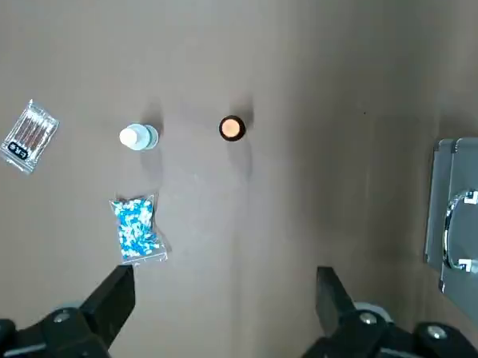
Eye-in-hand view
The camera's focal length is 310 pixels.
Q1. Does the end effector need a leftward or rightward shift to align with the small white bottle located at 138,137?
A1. left

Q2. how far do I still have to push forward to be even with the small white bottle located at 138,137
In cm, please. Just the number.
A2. 37.3

